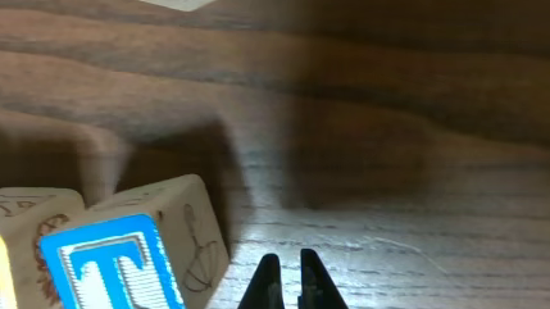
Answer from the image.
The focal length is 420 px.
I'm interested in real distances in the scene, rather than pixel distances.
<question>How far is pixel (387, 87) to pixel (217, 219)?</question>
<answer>5.9 centimetres or so.</answer>
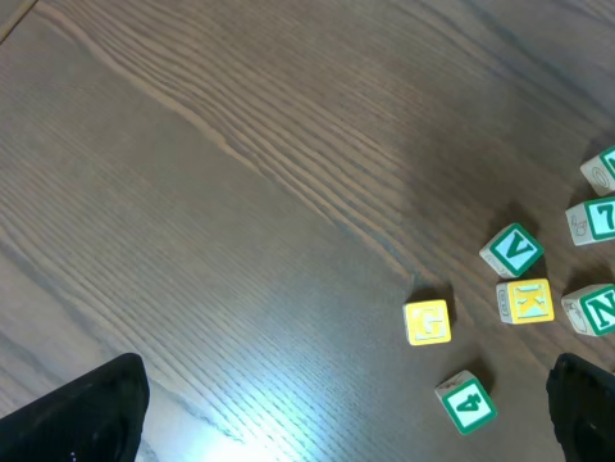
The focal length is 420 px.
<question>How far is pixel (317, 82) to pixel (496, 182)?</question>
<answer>18.0 centimetres or so.</answer>
